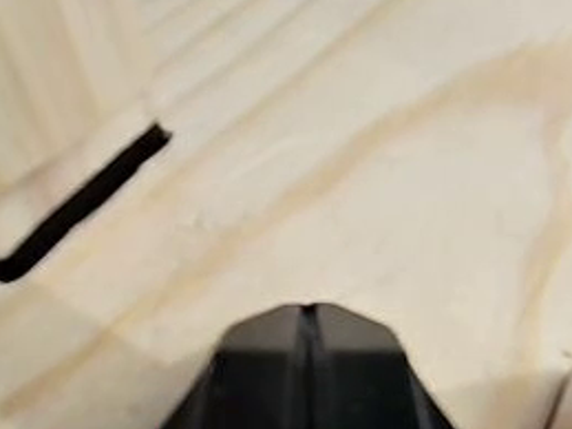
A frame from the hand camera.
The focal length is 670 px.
What's the camera's distance to point 336,275 (centimeters)?
11.0 cm
What's the camera's distance to point 171,281 (centimeters)?
10.5 cm
What's the camera's distance to point 297,239 (centimeters)?
11.2 cm
